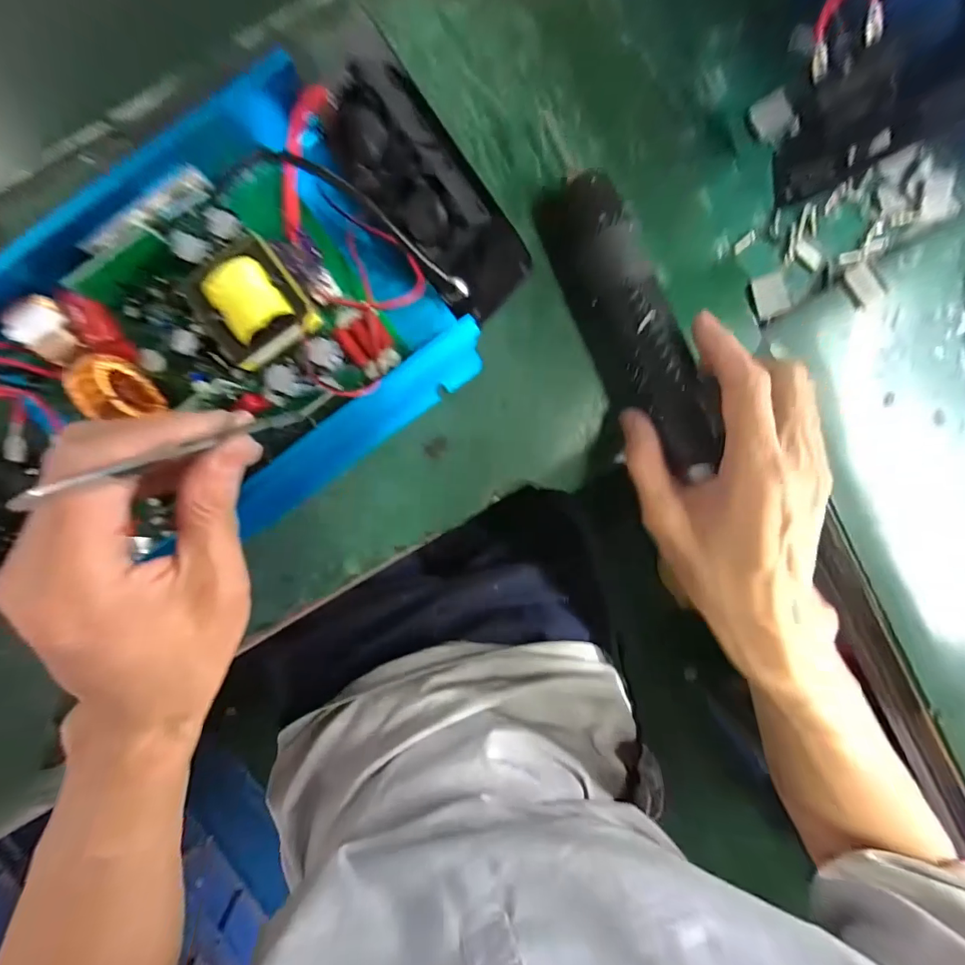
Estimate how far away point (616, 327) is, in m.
0.218
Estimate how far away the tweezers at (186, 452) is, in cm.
17.6
